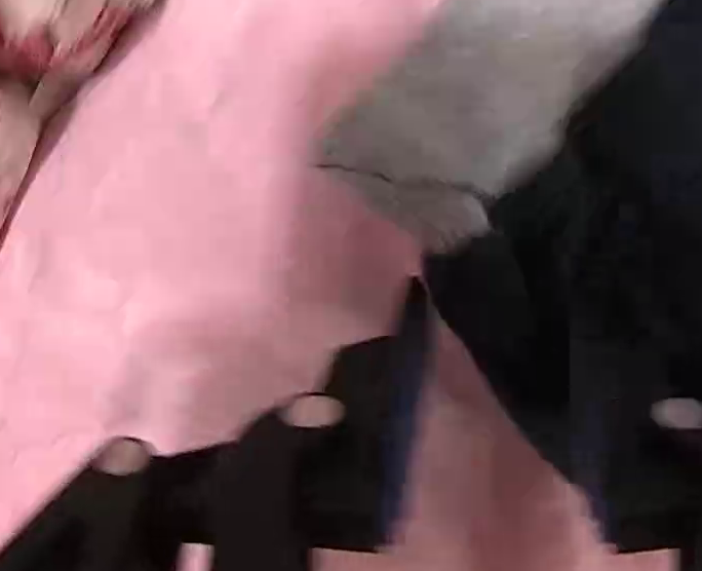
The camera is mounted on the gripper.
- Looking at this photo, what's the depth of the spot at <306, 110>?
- The picture puts the spot at <306, 110> at a depth of 14.9 cm.
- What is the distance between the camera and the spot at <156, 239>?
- As far as I can tell, the spot at <156, 239> is 14.8 cm from the camera.
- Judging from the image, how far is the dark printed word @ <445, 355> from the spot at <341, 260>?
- I can't tell, because I don't see any dark printed word.
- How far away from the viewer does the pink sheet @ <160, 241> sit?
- Along the camera's viewing axis, the pink sheet @ <160, 241> is 14.7 cm out.
